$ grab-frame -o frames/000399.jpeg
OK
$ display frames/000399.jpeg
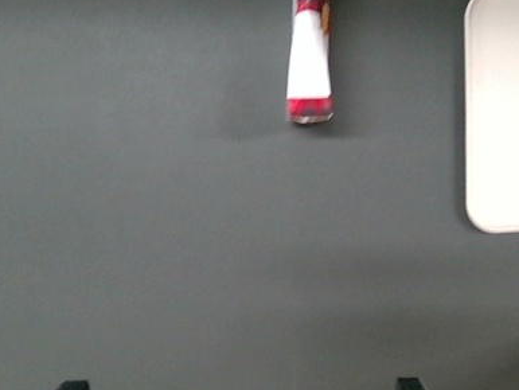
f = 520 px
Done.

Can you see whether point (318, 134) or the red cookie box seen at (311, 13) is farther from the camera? point (318, 134)
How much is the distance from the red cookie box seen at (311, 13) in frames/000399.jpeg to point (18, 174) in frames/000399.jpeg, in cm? 37.1
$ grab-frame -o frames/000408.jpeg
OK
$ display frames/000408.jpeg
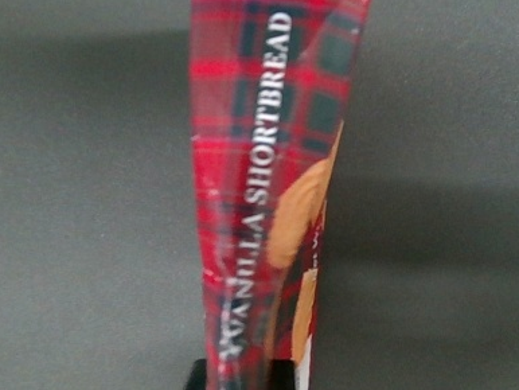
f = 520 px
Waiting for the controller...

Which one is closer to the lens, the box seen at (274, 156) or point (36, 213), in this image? box seen at (274, 156)
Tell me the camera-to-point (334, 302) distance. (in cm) 22.0
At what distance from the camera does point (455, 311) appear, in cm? 21.9
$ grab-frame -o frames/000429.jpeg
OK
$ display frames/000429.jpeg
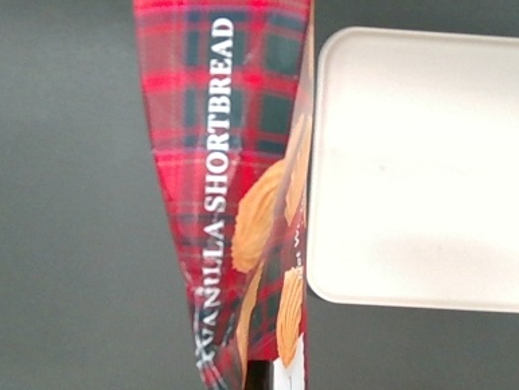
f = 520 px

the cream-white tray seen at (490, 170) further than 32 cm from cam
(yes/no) Yes
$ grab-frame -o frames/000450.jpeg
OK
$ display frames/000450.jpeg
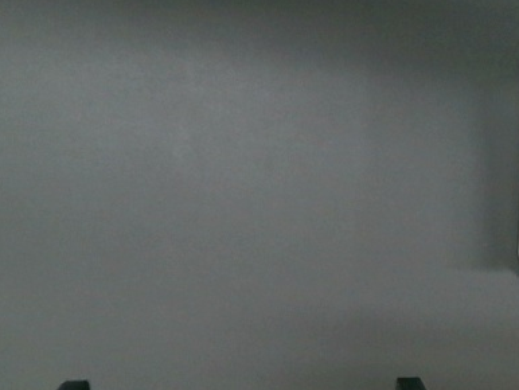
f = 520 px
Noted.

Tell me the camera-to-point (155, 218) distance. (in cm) 62.6
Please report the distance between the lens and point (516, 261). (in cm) 59.7
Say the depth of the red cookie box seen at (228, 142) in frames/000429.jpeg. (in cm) 11.2
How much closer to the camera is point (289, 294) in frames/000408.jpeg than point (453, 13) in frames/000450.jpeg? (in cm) 43.9
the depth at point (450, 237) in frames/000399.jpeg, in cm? 58.4
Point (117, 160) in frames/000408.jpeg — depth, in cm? 22.1
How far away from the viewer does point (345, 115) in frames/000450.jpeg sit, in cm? 60.8
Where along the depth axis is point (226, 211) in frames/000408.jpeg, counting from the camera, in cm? 10.6
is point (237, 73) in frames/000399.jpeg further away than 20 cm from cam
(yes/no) Yes
